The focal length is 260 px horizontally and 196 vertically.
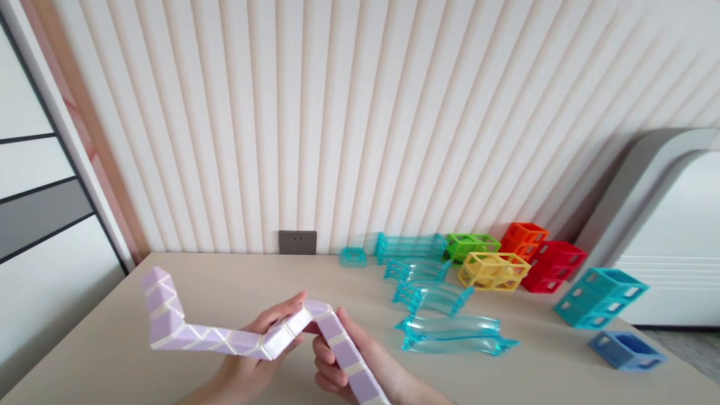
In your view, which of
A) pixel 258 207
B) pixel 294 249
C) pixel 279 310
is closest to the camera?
pixel 279 310

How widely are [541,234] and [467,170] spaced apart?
0.260 meters

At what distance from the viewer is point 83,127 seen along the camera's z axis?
36.5cm

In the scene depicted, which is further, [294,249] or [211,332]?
[294,249]

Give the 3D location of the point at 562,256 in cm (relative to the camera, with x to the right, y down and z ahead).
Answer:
(36.0, 12.9, 56.9)

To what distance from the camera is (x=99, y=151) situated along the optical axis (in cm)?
39.5

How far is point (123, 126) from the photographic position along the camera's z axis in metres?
0.376

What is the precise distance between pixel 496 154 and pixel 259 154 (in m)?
0.448

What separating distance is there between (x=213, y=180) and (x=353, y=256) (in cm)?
38.5

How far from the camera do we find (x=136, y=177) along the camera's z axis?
44.2 cm

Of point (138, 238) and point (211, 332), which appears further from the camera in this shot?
point (138, 238)

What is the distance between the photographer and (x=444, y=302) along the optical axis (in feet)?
1.636

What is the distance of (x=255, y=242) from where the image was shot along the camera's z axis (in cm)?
58.9

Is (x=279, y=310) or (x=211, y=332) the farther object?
(x=279, y=310)

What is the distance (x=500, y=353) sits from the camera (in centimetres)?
44.7

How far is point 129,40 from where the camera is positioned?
1.002 ft

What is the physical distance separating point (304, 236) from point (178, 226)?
0.293m

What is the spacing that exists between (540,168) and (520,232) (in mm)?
184

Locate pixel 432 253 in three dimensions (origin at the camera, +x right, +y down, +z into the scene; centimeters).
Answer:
(16.5, 16.2, 67.9)

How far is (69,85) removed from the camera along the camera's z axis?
12.69 inches

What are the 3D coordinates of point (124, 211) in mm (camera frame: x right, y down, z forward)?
(-521, 27, 483)

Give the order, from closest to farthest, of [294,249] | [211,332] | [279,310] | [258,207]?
1. [211,332]
2. [279,310]
3. [258,207]
4. [294,249]

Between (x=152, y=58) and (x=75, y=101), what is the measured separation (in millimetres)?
174
